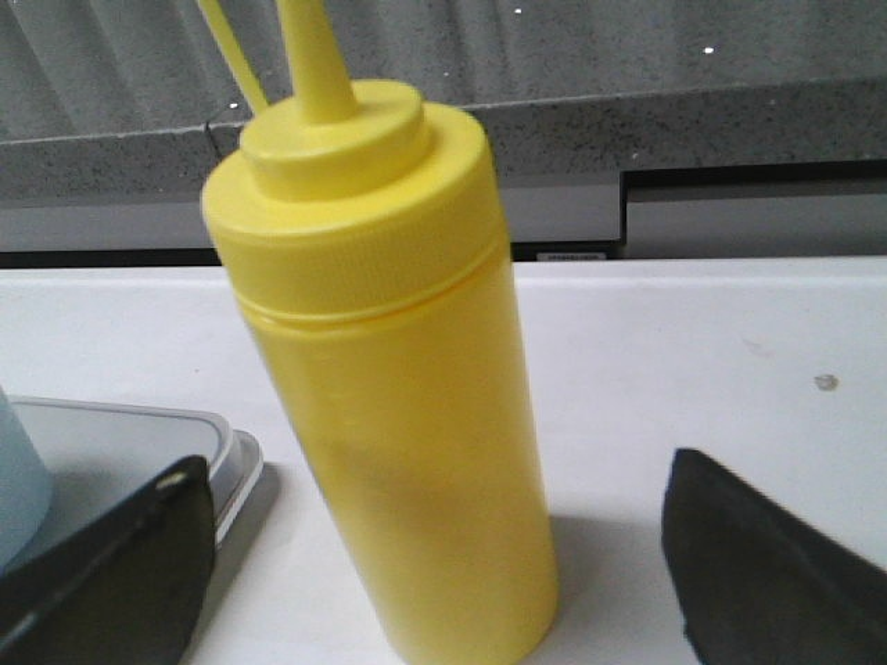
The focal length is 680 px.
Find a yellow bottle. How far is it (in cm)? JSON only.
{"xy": [352, 214], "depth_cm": 12.0}
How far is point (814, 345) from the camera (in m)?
0.301
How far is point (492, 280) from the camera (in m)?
0.140
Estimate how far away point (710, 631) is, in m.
0.099
